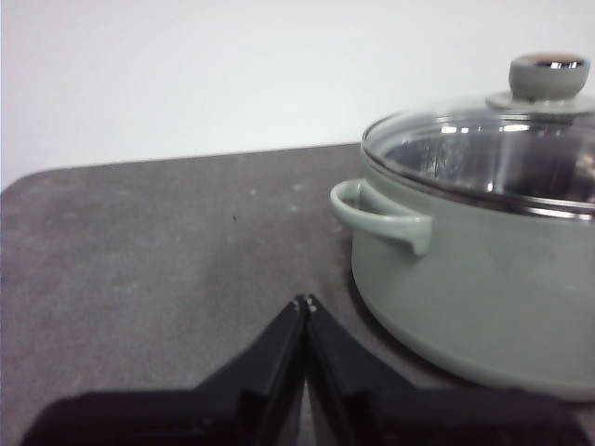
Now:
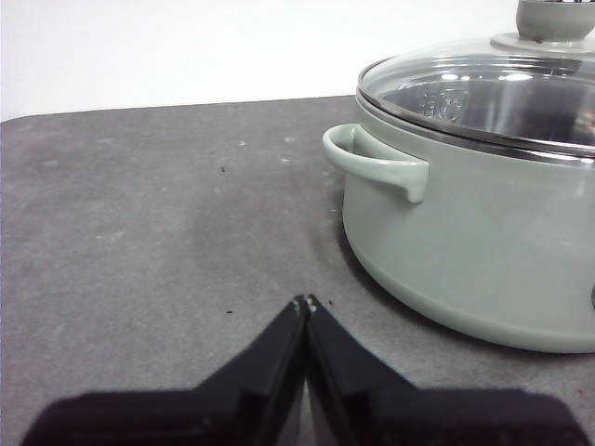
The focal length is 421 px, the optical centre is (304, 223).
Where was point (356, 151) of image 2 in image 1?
[362, 207]
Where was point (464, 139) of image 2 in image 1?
[464, 197]
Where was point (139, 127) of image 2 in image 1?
[155, 178]
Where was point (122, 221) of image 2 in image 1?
[137, 272]
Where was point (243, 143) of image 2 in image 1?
[254, 192]
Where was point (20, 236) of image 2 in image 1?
[40, 288]
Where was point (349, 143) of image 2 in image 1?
[355, 198]
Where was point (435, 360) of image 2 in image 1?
hidden
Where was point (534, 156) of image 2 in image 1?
[533, 213]
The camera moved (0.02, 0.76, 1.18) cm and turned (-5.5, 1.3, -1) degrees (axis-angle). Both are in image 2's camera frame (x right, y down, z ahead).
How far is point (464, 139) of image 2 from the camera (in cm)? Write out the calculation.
Match in image 1: (464, 197)
Lens distortion: small
Without the rotation = (464, 197) rotated by (5.5, -1.3, 1) degrees = (456, 159)
Shift in y = 159 - 139 = 20 px
Pixels from centre = 159 - 223 = -64 px
Depth = (focal length · move down - pixels from centre · move ahead) / shift = (421 · 0.76 - (-64) · 1.18) / 20 = (319.96 - (-75.52)) / 20 = 395.48 / 20 = 19.8 cm
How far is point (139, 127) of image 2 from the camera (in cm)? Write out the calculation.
Match in image 1: (155, 178)
Lens distortion: small
Without the rotation = (155, 178) rotated by (5.5, -1.3, 1) degrees = (143, 133)
Shift in y = 133 - 127 = 6 px, too small to triangulate
Depth by eye ≈ 64.6 cm
